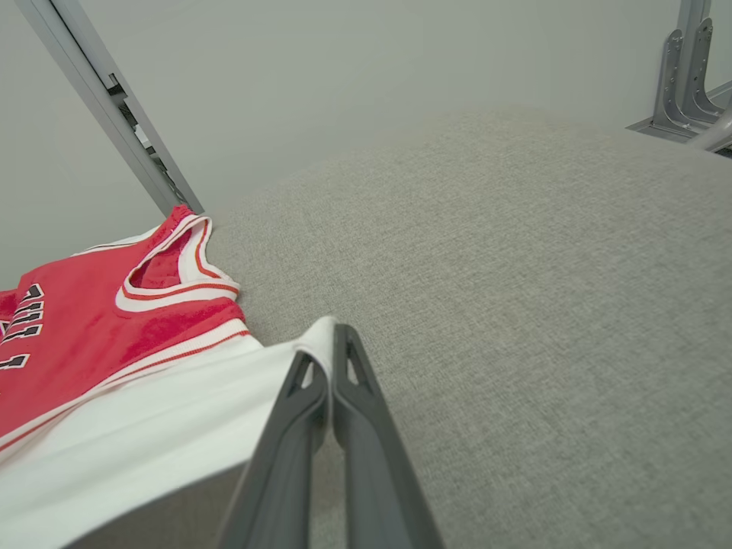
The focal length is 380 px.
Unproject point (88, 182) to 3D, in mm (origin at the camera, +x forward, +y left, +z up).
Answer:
(569, 447, 150)

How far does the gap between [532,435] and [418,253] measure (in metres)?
0.11

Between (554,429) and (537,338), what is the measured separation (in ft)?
0.13

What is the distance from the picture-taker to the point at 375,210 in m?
0.27

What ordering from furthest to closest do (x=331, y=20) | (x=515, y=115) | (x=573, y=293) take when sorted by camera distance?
(x=331, y=20), (x=515, y=115), (x=573, y=293)

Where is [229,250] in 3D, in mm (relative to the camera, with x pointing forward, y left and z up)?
(278, 104, 18)

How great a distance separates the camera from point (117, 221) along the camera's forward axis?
0.61 m

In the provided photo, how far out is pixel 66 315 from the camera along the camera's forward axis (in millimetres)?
246

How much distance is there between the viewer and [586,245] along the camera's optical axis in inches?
7.85

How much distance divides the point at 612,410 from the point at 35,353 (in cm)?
31.4

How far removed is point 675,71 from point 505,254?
965 mm

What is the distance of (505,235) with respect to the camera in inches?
8.56

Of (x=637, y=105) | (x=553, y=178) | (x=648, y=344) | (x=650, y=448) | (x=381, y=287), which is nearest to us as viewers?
(x=650, y=448)

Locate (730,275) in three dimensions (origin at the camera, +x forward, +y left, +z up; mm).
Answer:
(169, -152, -1)

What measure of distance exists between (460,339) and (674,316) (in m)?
0.08

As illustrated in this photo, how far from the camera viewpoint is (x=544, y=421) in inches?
5.33

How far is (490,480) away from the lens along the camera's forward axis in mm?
124

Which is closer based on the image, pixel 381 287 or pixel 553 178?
pixel 381 287

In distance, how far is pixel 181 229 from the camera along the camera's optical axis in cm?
30.4

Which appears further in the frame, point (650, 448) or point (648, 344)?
point (648, 344)

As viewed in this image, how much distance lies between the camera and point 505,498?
12.0 cm

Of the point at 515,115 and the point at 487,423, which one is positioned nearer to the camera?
the point at 487,423
